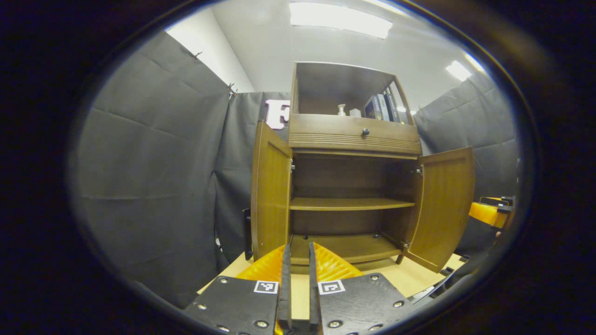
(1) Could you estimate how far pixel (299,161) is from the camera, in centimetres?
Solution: About 91.0 cm
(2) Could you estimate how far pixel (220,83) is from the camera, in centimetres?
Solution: About 109.1 cm
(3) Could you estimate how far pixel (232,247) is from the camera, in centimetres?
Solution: About 101.6 cm
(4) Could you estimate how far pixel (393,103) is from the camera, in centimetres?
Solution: About 68.3 cm
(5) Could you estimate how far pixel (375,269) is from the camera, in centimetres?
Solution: About 50.8 cm
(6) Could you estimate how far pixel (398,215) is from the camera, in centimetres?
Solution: About 64.3 cm
